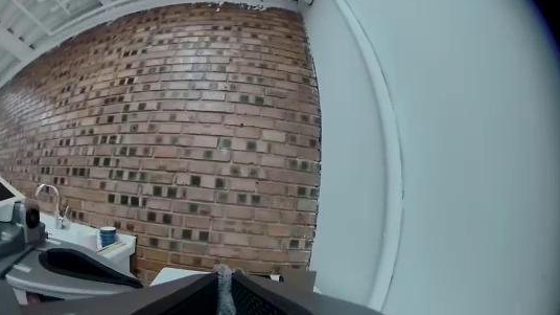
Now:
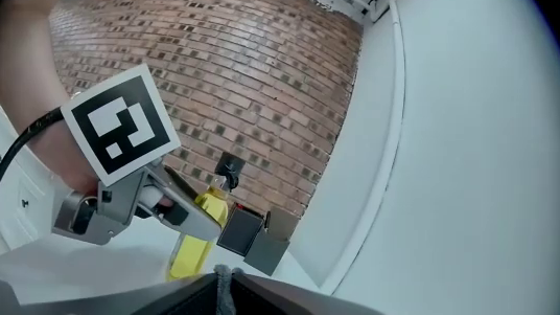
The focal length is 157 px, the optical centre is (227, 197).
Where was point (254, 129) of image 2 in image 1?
[231, 166]
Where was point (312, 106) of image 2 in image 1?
[283, 117]
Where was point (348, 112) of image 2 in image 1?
[321, 108]
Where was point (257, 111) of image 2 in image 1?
[228, 146]
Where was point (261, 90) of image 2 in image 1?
[224, 121]
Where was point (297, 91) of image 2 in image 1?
[261, 108]
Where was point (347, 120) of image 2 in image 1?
[323, 117]
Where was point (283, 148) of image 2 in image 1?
[269, 175]
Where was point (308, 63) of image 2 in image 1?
[262, 72]
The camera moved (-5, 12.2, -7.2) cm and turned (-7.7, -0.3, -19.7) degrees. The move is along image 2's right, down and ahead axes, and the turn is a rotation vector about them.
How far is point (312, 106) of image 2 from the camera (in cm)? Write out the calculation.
Same point in image 1: (283, 117)
Lens distortion: too large to triangulate
Depth ≈ 68.1 cm
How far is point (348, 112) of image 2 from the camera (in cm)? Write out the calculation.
Same point in image 1: (321, 108)
Lens distortion: too large to triangulate
Depth ≈ 64.7 cm
